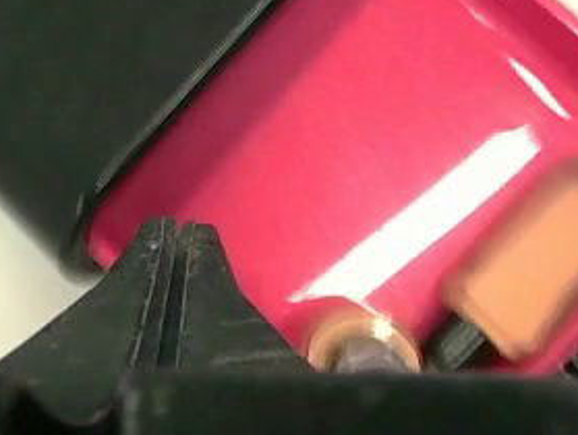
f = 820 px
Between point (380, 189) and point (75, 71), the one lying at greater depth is point (380, 189).
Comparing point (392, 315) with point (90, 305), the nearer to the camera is point (90, 305).
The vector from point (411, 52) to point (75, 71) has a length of 13 cm.
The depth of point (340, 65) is 31 cm.
